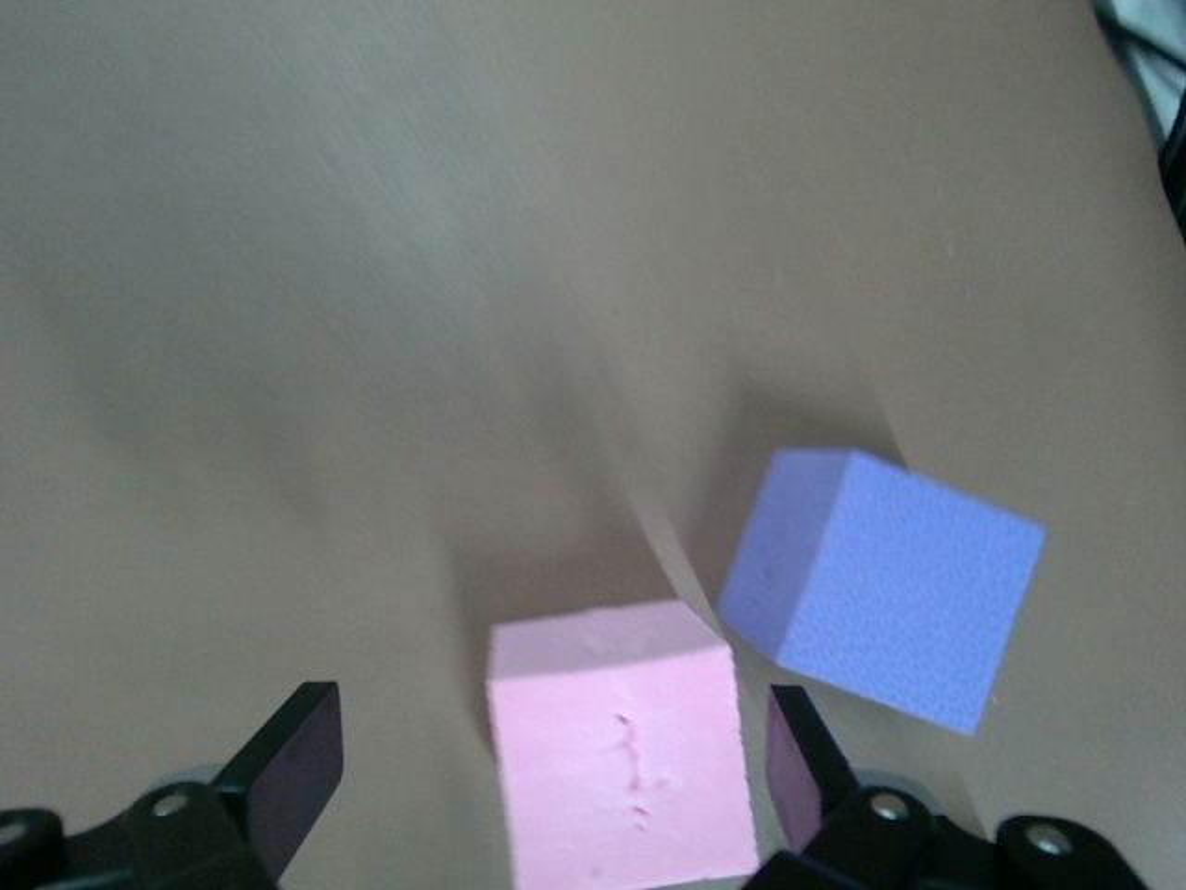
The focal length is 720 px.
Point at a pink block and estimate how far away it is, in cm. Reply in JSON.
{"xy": [616, 722], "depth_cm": 18.2}
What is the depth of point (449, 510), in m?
0.24
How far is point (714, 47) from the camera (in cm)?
24.6
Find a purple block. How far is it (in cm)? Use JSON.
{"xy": [879, 583], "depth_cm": 18.9}
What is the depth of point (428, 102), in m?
0.24
